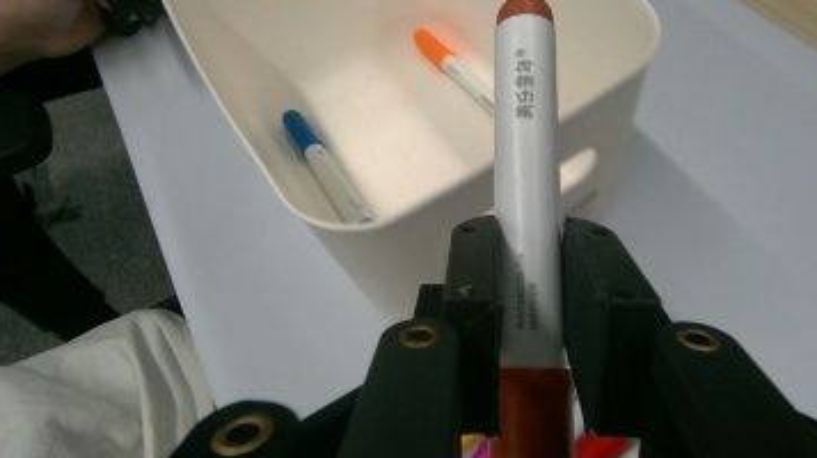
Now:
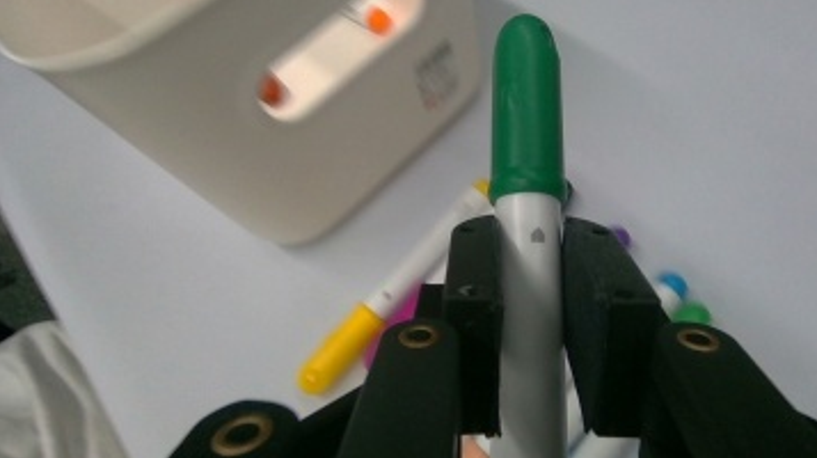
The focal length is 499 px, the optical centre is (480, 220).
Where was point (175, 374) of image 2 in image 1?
hidden
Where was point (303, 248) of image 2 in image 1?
hidden
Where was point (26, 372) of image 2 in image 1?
[135, 360]
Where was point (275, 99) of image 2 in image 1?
hidden
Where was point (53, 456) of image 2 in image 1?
[152, 449]
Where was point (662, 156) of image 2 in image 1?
[760, 322]
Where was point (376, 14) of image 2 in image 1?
hidden
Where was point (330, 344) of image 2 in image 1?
hidden
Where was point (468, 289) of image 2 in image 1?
on the gripper
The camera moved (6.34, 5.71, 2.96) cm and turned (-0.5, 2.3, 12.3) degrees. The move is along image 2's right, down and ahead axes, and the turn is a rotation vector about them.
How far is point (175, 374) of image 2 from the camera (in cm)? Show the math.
Same point in image 1: hidden, so can't triangulate
Depth: about 25.1 cm
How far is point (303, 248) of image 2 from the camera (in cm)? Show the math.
Same point in image 1: hidden, so can't triangulate
Depth: about 27.5 cm
